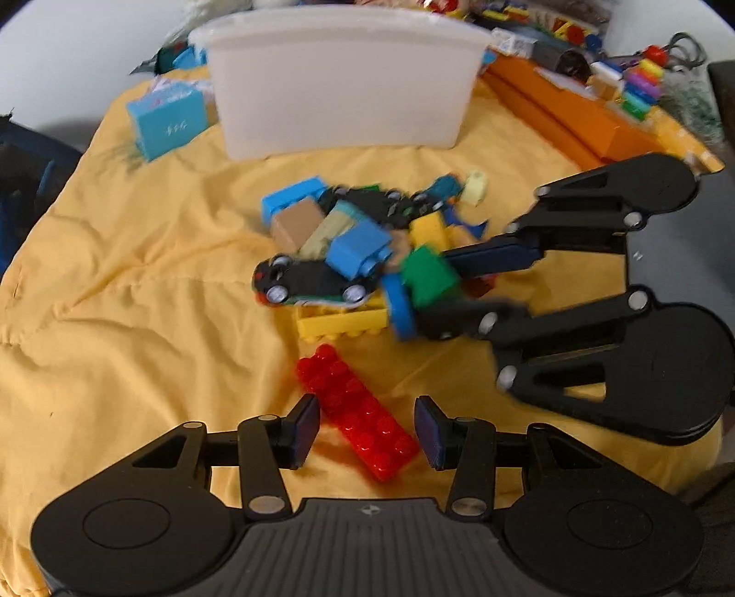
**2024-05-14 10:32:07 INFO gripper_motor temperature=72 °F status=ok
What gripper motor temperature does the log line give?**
72 °F

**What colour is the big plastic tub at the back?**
White

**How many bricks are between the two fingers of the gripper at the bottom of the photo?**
There is one brick between the fingers.

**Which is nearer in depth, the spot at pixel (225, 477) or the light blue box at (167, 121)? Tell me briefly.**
That would be the spot at pixel (225, 477).

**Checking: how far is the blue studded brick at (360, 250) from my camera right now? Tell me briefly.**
Estimated at 17.4 cm.

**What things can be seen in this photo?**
There are toy building bricks, a toy car, a plastic tub, a wrinkled cloth and black gripper parts.

